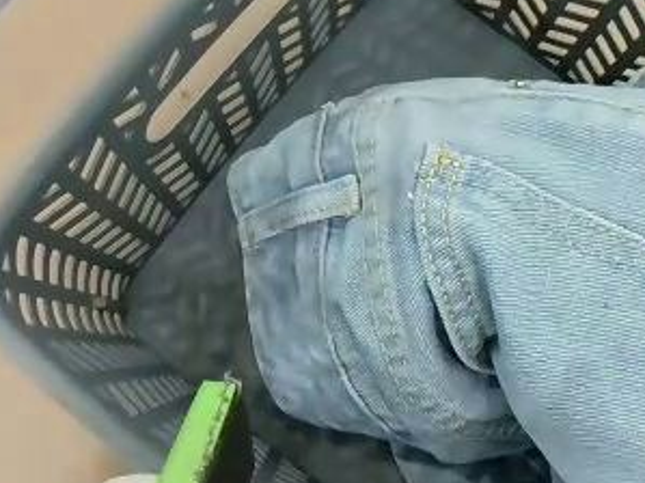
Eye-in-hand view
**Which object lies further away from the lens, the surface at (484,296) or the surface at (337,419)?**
surface at (337,419)

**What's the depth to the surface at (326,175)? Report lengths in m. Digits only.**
0.253

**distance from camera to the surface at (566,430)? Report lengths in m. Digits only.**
0.198

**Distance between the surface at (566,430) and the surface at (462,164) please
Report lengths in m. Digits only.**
0.078

